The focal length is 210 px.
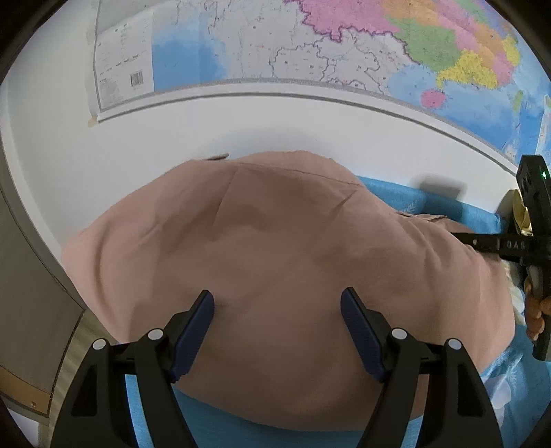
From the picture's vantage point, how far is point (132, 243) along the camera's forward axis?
0.146 metres

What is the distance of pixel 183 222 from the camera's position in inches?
6.46

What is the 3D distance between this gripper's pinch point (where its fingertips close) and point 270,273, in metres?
0.012

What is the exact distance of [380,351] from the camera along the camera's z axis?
63mm

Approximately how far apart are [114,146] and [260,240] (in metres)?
0.314

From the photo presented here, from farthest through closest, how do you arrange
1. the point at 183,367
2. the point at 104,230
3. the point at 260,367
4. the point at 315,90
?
the point at 315,90 → the point at 104,230 → the point at 260,367 → the point at 183,367

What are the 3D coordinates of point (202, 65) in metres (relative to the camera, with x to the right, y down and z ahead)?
(-0.082, -0.192, 0.171)

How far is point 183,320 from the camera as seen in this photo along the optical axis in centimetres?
8.1

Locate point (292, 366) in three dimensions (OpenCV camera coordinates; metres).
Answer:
(0.009, 0.069, 0.097)

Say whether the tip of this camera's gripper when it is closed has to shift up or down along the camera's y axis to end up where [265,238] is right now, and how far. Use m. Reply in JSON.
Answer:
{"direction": "up", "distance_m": 0.033}

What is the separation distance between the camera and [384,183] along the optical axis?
0.781ft

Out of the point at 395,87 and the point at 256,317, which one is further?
the point at 395,87

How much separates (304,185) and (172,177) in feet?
0.423

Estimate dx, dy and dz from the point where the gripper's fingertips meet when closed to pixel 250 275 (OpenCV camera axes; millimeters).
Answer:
(-16, -9, 4)

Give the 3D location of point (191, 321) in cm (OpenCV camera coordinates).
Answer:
(-3.7, 3.7, 8.3)

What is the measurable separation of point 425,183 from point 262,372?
11.22 inches

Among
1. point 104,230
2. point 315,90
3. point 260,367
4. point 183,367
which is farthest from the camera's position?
point 315,90

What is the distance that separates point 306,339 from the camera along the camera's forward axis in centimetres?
10.6

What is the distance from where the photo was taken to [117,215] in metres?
0.155

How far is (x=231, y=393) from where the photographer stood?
0.090 m

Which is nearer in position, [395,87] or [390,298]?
[390,298]

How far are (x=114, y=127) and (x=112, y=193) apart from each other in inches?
5.73

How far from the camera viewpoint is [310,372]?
0.094m

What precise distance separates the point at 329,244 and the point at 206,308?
9.3cm

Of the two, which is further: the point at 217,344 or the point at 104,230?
the point at 104,230

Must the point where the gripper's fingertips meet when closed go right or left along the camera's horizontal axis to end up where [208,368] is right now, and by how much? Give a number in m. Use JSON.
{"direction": "left", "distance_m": 0.037}

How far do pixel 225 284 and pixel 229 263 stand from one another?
1.6 centimetres
